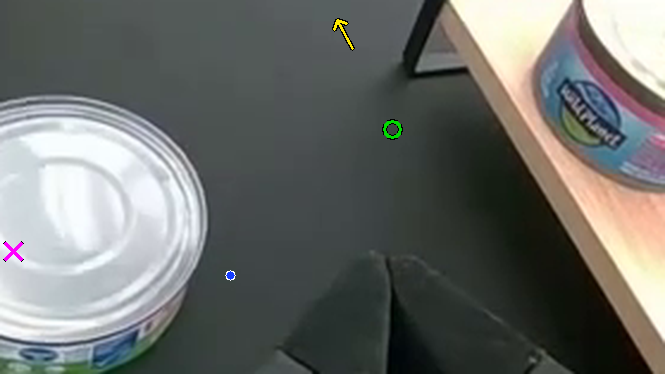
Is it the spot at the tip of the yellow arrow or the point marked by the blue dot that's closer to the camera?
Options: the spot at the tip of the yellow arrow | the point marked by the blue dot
the point marked by the blue dot

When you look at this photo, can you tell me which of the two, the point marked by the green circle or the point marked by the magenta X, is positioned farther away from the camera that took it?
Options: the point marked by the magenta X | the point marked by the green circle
the point marked by the green circle

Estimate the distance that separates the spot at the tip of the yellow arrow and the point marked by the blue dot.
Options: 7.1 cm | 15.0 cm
15.0 cm

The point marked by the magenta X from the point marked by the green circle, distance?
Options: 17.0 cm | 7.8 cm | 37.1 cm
17.0 cm

